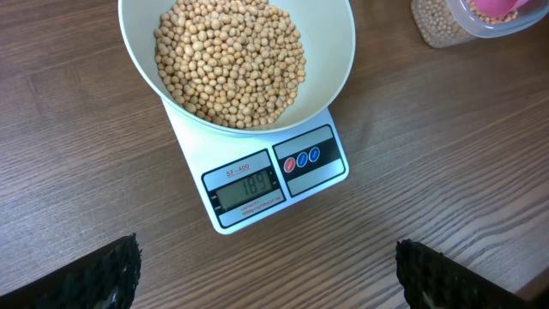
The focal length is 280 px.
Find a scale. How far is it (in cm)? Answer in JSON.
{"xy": [258, 172], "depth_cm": 26.9}
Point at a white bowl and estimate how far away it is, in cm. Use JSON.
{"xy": [321, 17], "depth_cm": 24.2}
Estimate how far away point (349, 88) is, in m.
0.328
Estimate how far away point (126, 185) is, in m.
0.255
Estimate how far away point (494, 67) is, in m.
0.392
